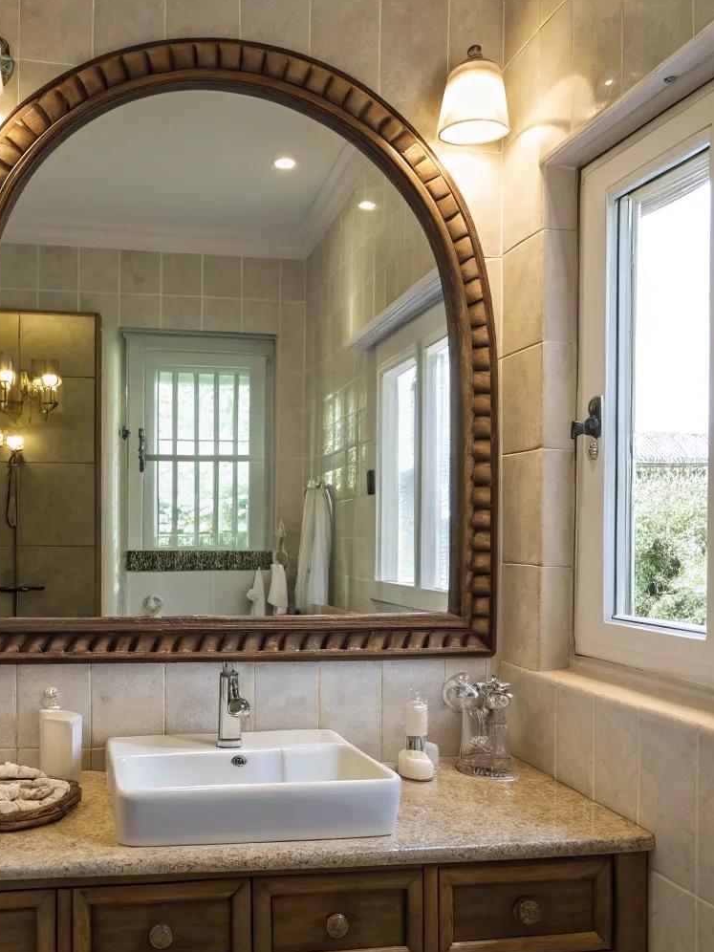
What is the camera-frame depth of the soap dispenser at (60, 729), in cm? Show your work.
Edge pixels: (56, 688), (56, 778)
Real size parallel to the image plane ≈ 17.8 cm
Apparent size = 778 − 688 = 90 px
Focal length ≈ 890 px
Distance = focal length × real size ÷ apparent size = 890 × 17.8 ÷ 90 = 176.0 cm
